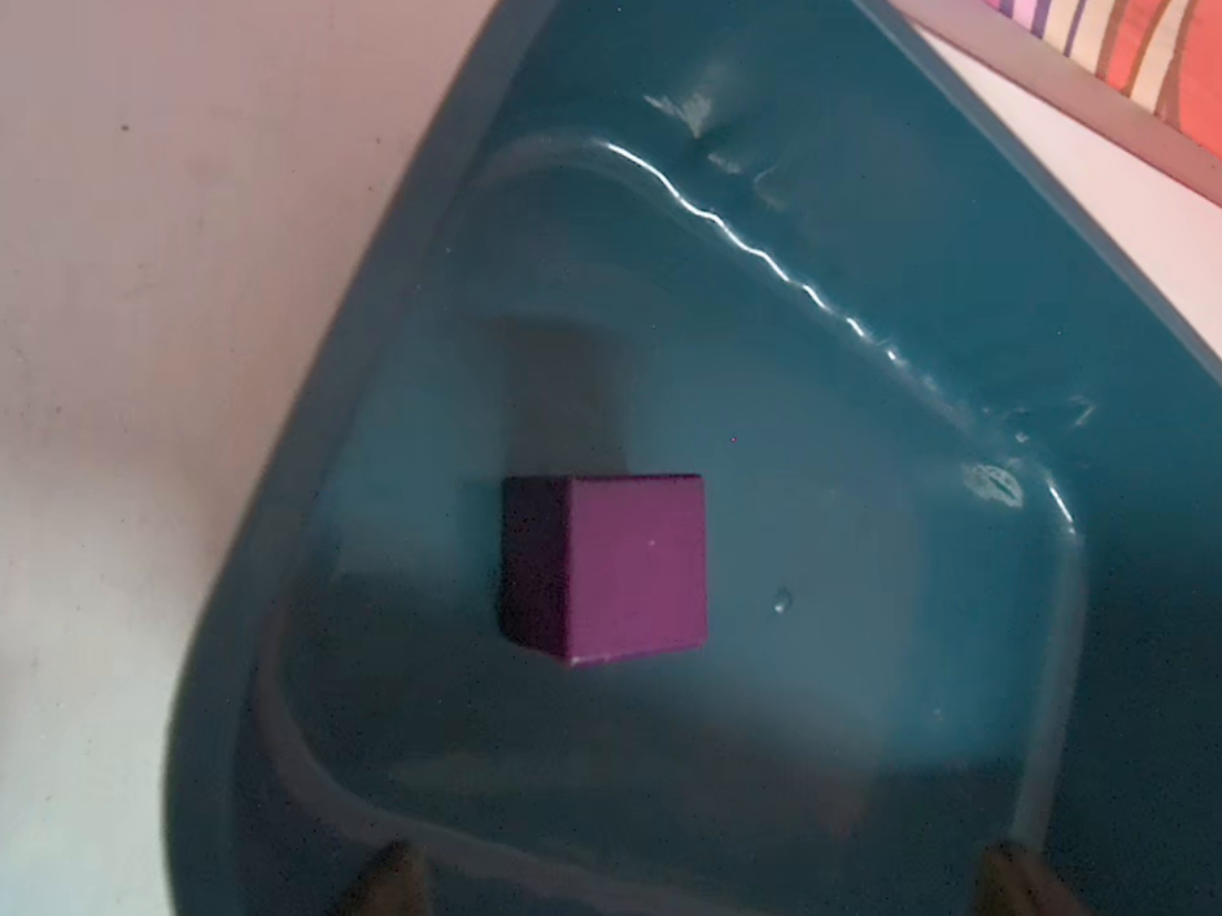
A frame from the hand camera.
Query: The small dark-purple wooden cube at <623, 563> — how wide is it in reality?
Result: About 38 mm across.
